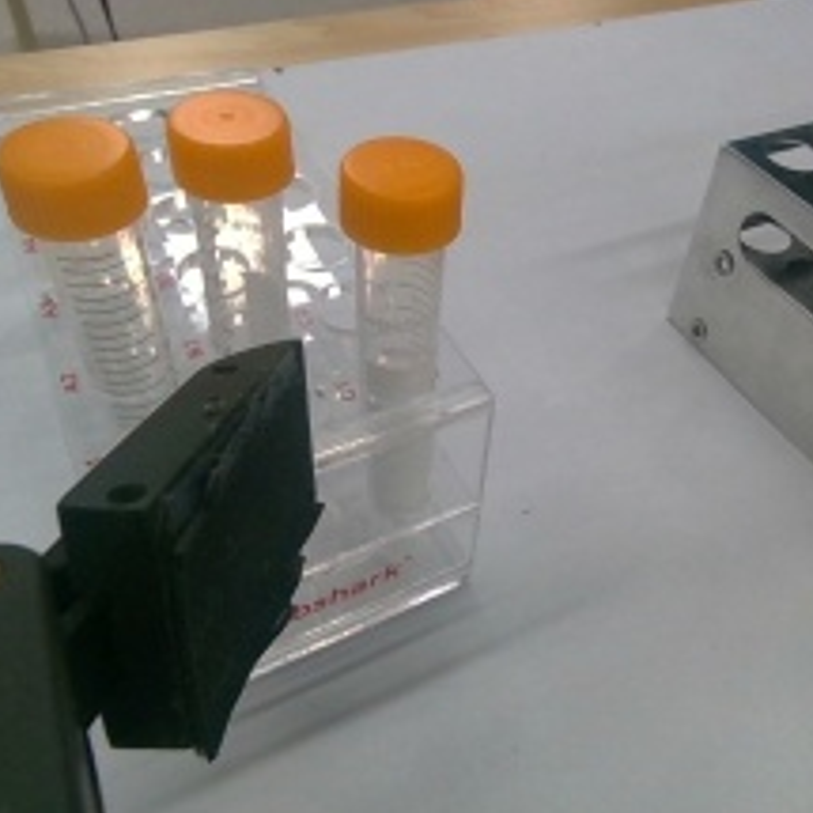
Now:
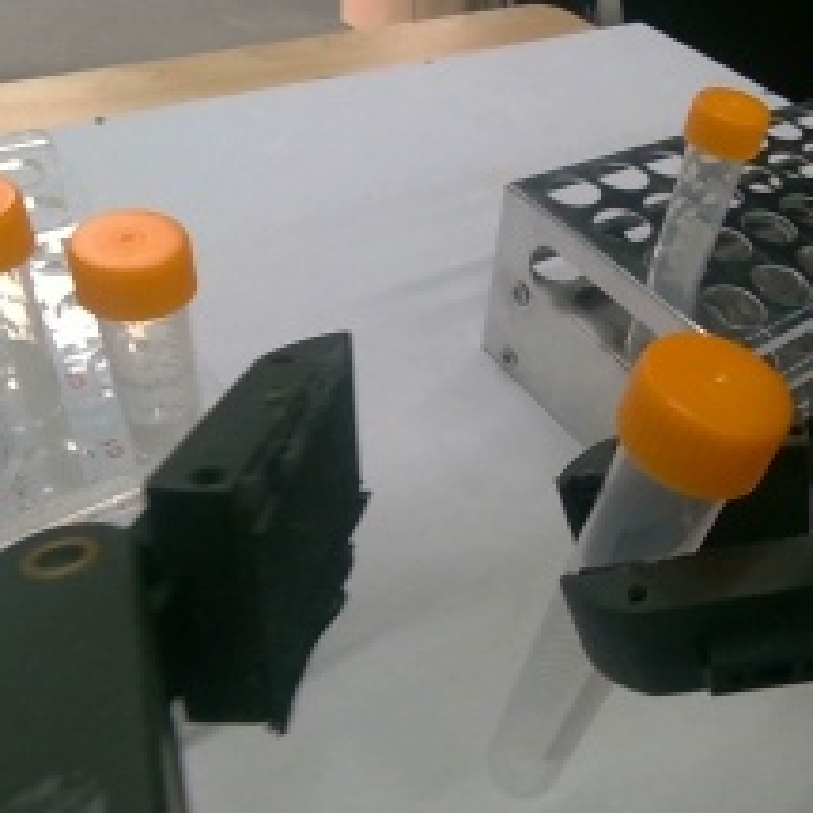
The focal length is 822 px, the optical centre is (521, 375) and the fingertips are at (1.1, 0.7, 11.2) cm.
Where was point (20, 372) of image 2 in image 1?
[250, 307]
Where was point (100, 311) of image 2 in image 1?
[363, 242]
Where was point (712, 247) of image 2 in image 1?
out of view
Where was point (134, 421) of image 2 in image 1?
[369, 365]
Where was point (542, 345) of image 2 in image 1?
[741, 319]
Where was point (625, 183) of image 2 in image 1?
out of view
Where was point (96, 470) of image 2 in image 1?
[327, 413]
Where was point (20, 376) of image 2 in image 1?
[249, 311]
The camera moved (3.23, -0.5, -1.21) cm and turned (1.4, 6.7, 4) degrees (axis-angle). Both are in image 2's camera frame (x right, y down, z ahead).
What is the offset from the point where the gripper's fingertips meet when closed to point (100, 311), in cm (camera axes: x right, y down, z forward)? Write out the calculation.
In image 1: (363, 242)
Lens distortion: small
Without the rotation = (363, 242) rotated by (-1.4, -6.7, -4) degrees = (253, 274)
Parallax in x = 253 - 100 = 153 px
Pixels from centre = 253 - 521 = -268 px
Depth = (focal length * move right - pixels from centre * move ahead) / parallax = (822 * 3.23 - (-268) * (-1.21)) / 153 = (2655.06 - 324.28) / 153 = 2330.78 / 153 = 15.2 cm
Right of the camera = (x - centre x) * depth / focal length = (100 - 521) * 15.2 / 822 = -7.8 cm
Down from the camera = (y - centre y) * depth / focal length = (311 - 375) * 15.2 / 822 = -1.2 cm
Offset = (right, down, depth) - fingertips = (-7.8, -1.2, 15.2) - (1.1, 0.7, 11.2) = (-8.9, -1.9, 4.0) cm
Between the fingers? no
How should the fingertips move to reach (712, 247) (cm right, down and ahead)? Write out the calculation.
In image 1: out of view, so can't triangulate
Depth by eye ~ 24.2 cm
Right of the camera = (x - centre x) * depth / focal length = (712 - 521) * 24.2 / 822 = 5.6 cm
Down from the camera = (y - centre y) * depth / focal length = (247 - 375) * 24.2 / 822 = -3.8 cm
Offset = (right, down, depth) - fingertips = (5.6, -3.8, 24.2) - (1.1, 0.7, 11.2) = (4.5, -4.5, 13.0) cm
Between the fingers? no
